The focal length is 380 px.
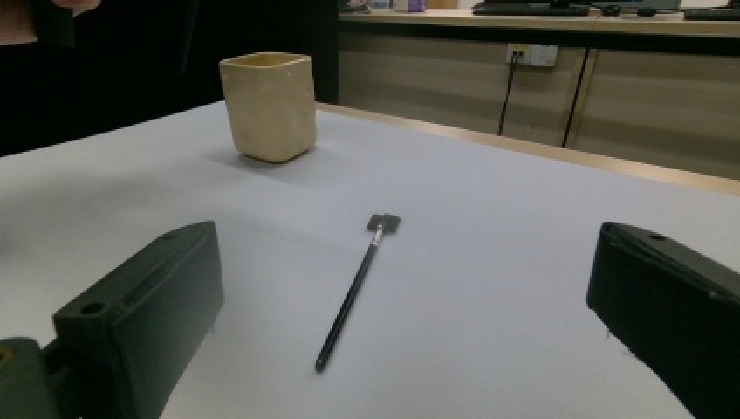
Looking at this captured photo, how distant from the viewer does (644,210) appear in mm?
340

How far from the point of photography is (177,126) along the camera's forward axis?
57.5 centimetres

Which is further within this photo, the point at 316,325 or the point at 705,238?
the point at 705,238

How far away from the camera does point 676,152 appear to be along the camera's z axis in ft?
4.21

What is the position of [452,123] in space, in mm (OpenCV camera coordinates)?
(360, -371, 1640)

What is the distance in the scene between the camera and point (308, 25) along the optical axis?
134.1 centimetres

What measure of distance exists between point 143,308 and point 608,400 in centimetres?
21.5

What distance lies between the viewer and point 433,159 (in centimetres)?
44.6

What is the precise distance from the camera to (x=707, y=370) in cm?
6.5

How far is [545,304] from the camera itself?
24.4 cm

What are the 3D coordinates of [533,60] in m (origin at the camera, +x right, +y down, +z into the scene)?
(0.588, -0.535, 1.357)

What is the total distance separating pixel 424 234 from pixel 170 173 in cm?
29.9

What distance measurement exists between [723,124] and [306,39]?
1.39m

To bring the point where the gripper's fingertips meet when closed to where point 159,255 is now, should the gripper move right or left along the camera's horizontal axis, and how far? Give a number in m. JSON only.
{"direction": "left", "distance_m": 0.048}

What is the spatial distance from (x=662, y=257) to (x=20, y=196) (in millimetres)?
518

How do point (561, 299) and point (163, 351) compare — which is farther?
point (561, 299)

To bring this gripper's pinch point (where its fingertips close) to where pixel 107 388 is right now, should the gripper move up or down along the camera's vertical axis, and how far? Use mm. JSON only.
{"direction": "down", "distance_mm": 20}

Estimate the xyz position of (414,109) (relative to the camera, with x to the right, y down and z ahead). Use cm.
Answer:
(20.2, -44.9, 170.7)

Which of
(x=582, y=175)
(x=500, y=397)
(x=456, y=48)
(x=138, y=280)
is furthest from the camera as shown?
(x=456, y=48)

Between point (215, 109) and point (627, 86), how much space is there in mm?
1318

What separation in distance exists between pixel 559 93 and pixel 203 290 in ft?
5.10

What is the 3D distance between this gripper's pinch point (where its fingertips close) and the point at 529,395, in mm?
137

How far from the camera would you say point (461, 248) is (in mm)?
297

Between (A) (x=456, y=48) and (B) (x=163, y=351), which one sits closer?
(B) (x=163, y=351)

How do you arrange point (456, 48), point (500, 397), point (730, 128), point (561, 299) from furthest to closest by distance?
point (456, 48) → point (730, 128) → point (561, 299) → point (500, 397)

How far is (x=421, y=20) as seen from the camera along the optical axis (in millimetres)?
1216

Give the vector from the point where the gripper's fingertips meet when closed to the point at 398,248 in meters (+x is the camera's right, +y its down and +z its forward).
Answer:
(0.014, 0.025, 0.187)
